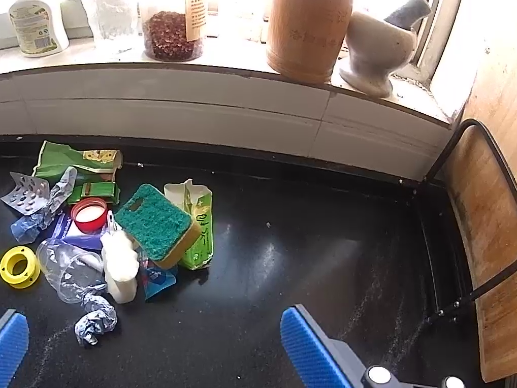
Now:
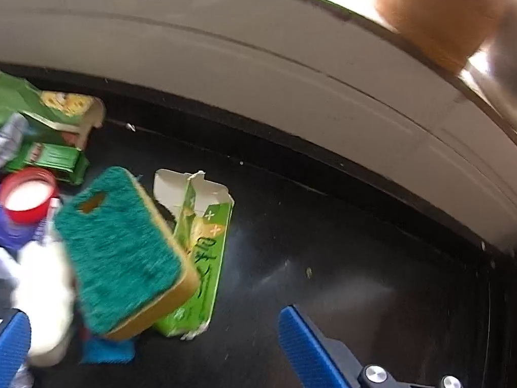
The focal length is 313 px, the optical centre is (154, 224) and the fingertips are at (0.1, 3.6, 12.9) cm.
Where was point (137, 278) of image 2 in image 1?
[171, 229]
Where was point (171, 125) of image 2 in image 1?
[165, 158]
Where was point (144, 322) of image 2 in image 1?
[179, 252]
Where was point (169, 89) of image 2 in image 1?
[159, 136]
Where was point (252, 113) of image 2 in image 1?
[211, 141]
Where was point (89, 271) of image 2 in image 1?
[145, 235]
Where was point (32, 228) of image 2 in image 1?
[97, 232]
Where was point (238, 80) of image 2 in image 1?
[199, 123]
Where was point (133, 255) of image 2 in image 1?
[166, 221]
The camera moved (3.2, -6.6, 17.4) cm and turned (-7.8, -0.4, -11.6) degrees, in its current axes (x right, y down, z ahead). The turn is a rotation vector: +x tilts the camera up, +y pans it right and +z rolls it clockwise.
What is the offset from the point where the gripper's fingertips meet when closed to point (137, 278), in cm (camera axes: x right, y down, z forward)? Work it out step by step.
In image 1: (171, 229)
Lens distortion: small
With the camera's turn undone = (171, 229) rotated by (7.8, 0.4, 11.6) degrees = (176, 190)
Parallax in y = 190 − 278 = -88 px
Pixels from centre = 190 − 224 = -34 px
Depth = (focal length × move down − pixels from centre × move ahead) ÷ parallax = (313 × (-6.6) − (-34) × 17.4) ÷ (-88) = (-2065.8 − (-591.6)) ÷ (-88) = -1474.2 ÷ (-88) = 16.8 cm
Right of the camera = (x − centre x) × depth ÷ focal length = (137 − 154) × 16.8 ÷ 313 = -0.9 cm
Down from the camera = (y − centre y) × depth ÷ focal length = (278 − 224) × 16.8 ÷ 313 = 2.9 cm
From the fingertips = (right, down, depth) − fingertips = (-0.9, 2.9, 16.8) − (0.1, 3.6, 12.9) = (-1.0, -0.7, 3.9) cm
Is that point where the fingertips would close? no
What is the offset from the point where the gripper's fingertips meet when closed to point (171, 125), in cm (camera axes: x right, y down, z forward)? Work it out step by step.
In image 1: (165, 158)
Lens distortion: too large to triangulate
Depth by eye ≈ 29.3 cm
Right of the camera ≈ 1.7 cm
Down from the camera ≈ -9.6 cm
From the fingertips = (right, down, depth) − fingertips = (1.7, -9.6, 29.3) − (0.1, 3.6, 12.9) = (1.6, -13.2, 16.4) cm
Is that point where the fingertips would close? no
